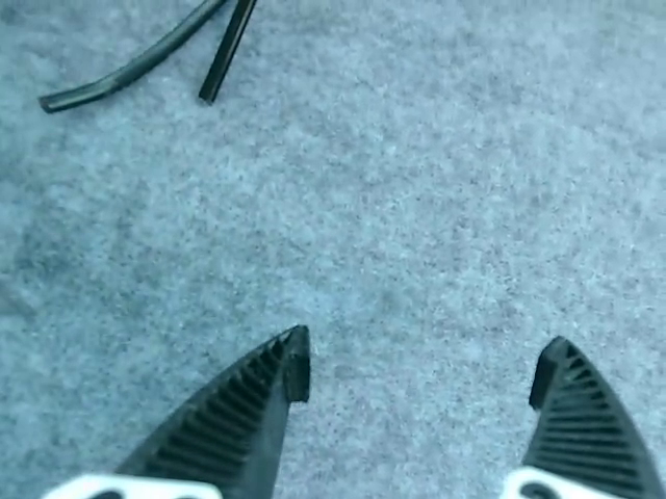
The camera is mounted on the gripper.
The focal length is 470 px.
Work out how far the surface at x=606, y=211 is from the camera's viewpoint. About 187 millimetres from the camera.
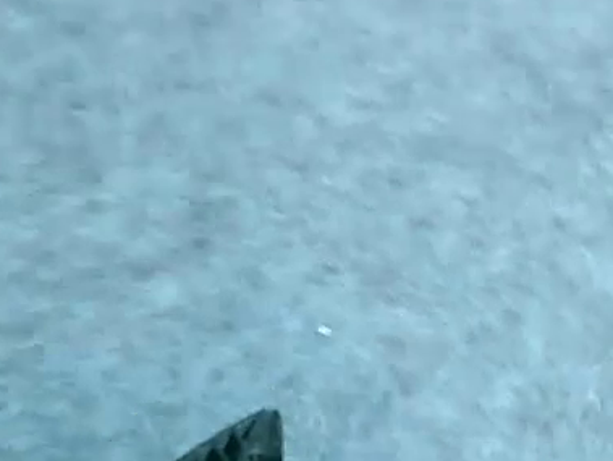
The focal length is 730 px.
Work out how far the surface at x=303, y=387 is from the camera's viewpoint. About 148 millimetres from the camera.
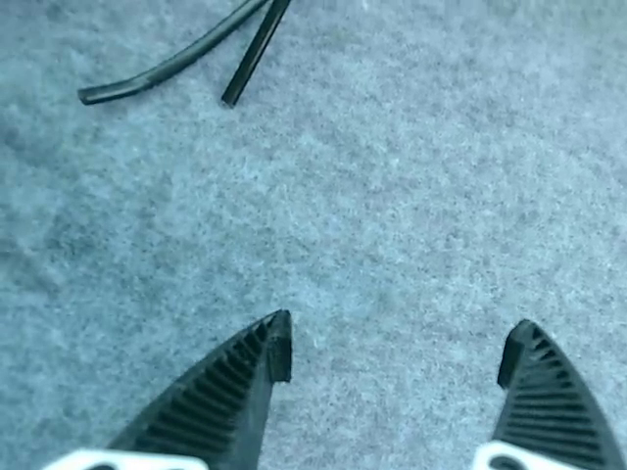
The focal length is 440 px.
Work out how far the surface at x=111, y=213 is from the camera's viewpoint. About 141 millimetres from the camera.
